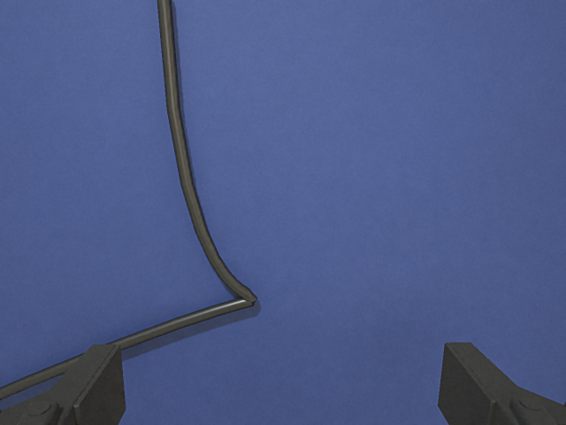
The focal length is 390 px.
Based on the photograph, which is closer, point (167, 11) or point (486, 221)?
point (167, 11)

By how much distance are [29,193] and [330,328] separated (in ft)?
0.474

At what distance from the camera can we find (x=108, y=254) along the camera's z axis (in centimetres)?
17.3

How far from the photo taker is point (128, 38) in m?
0.158

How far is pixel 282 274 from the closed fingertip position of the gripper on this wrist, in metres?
0.057

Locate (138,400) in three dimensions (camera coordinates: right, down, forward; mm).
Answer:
(-68, 89, 187)

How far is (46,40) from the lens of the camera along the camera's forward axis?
6.15 inches

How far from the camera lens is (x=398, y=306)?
7.31 inches

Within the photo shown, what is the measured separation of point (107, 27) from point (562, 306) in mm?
239

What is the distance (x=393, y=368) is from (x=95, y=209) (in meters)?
0.156

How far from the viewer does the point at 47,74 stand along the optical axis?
0.520 feet

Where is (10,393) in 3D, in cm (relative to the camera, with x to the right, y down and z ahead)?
(-12.2, 8.1, 17.6)

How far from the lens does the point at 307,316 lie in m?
0.184

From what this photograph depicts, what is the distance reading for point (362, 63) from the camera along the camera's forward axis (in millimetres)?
165

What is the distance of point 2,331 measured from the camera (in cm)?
17.7

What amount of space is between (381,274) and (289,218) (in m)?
0.050

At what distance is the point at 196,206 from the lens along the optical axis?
6.56 inches

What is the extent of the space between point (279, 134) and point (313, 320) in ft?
0.284

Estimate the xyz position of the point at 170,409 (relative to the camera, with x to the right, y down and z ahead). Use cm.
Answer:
(-5.4, 9.4, 18.8)

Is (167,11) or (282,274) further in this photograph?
(282,274)

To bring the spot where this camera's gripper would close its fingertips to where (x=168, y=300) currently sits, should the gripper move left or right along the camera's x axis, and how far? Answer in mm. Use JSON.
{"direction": "left", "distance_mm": 52}

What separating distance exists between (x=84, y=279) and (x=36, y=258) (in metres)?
0.022

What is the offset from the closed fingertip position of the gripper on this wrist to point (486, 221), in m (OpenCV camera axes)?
(0.093, -0.049, 0.052)
